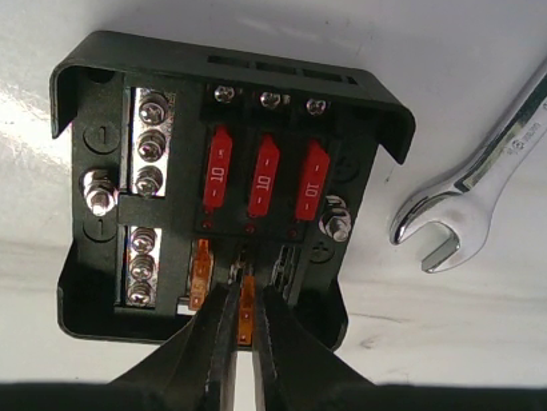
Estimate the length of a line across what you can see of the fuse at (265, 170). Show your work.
Physical size ~ 2.1 cm
Endpoints: (256, 216), (272, 139)
Size in pixels = sqrt((272 - 256)**2 + (216 - 139)**2) = 79 px
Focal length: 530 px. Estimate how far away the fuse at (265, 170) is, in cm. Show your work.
Distance from the camera = focal length * physical size / size in pixels = 530 * 2.1 / 79 = 14.1 cm
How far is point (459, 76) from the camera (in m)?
0.158
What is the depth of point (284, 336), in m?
0.100
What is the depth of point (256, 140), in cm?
13.7
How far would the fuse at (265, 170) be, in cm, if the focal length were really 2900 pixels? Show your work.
Distance from the camera = focal length * physical size / size in pixels = 2900 * 2.1 / 79 = 77.1 cm
